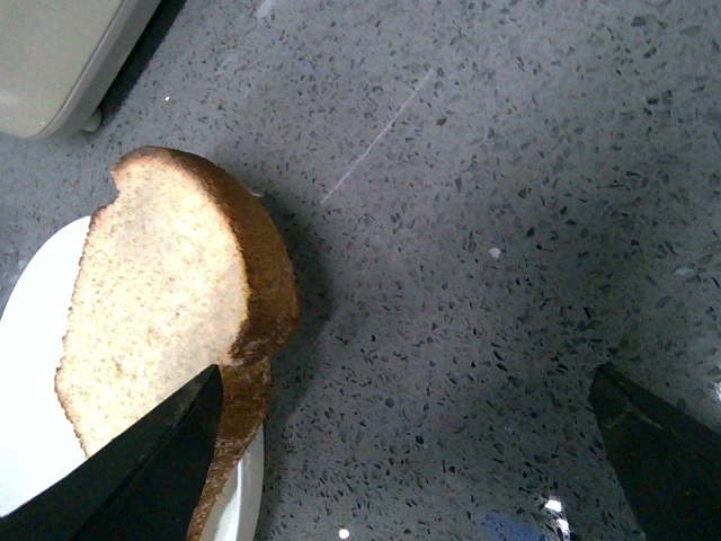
**How far forward until the jaws are level with the bread at (186, 287)?**
roughly 1.3 inches

**How far forward until the jaws are level with the plate at (41, 451)?**
roughly 2.7 inches

**does the gripper's pointing line pass within 1 inch of the bread at (186, 287)
Answer yes or no.**
no

**Is the plate at (41, 451) left or right of the gripper, and by how much?**
left 6.4 inches

**How big a vertical shift, in the tool frame, aims the gripper at the plate at (41, 451)?**
down 4.4 inches

